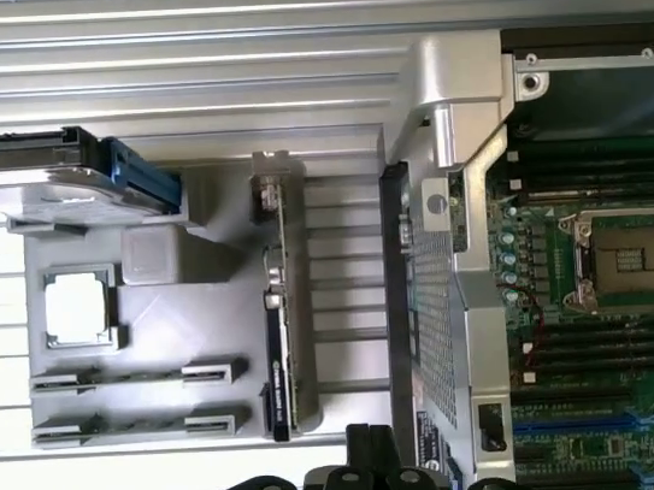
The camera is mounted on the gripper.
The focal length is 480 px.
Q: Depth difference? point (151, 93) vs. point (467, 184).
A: Roughly 16.9 centimeters
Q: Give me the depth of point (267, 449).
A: Roughly 36.0 centimeters
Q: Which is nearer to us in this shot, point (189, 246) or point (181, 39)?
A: Point (189, 246)
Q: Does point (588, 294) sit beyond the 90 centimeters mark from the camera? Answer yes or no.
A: No
